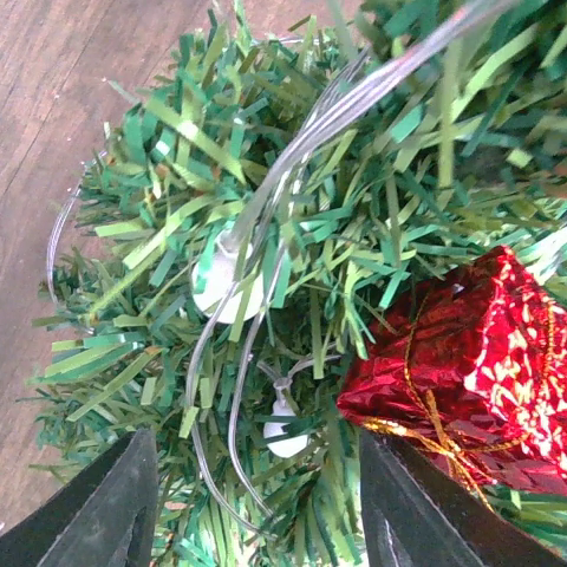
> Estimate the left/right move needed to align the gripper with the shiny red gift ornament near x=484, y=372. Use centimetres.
It's 3.6 centimetres to the right.
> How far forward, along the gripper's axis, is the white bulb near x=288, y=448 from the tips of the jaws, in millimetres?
The white bulb near x=288, y=448: 16 millimetres.
